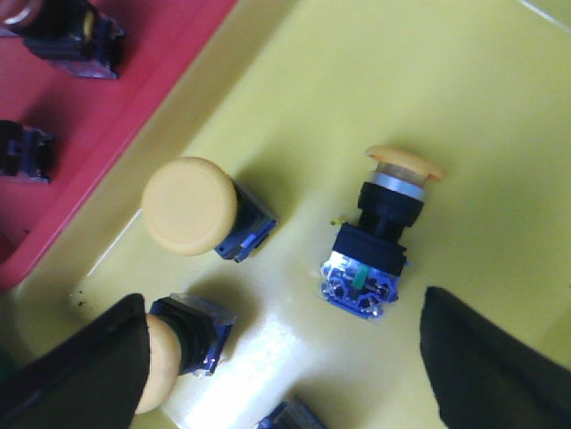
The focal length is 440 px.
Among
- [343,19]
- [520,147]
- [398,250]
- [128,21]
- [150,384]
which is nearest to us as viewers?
[150,384]

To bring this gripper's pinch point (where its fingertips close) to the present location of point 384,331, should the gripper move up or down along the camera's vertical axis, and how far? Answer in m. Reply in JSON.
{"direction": "down", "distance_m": 0.032}

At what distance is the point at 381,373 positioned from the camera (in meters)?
0.220

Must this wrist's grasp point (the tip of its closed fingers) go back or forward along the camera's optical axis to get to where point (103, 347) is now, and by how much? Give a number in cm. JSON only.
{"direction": "back", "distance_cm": 2.8}

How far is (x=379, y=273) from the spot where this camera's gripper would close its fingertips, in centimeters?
8.4

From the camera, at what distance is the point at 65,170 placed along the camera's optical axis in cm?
26.5

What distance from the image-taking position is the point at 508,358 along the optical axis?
80mm

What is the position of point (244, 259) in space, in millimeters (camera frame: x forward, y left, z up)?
(240, 21, -30)

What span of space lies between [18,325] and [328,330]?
0.160 m

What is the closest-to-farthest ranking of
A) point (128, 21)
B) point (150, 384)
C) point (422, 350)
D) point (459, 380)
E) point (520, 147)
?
1. point (459, 380)
2. point (422, 350)
3. point (150, 384)
4. point (520, 147)
5. point (128, 21)

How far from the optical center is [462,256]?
0.217 meters

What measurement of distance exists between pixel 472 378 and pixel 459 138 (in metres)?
0.158

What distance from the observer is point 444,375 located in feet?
0.334

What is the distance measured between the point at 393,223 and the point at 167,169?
0.098m

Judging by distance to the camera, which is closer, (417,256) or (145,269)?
(417,256)

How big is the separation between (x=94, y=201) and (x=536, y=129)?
0.739 ft

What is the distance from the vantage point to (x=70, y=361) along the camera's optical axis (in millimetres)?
81

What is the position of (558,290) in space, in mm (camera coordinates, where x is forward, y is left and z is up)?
(207, -128, -40)

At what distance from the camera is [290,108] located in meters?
0.243

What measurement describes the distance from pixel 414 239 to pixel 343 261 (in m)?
0.049

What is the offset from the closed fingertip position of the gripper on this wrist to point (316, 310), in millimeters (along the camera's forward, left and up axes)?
(113, -15, -24)

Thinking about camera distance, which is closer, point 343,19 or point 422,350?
point 422,350

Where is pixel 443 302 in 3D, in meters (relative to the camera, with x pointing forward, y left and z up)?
(0.104, -0.038, -0.023)

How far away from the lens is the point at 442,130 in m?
0.225

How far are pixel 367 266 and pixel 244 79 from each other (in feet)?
0.418

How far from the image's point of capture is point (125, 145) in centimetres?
22.5
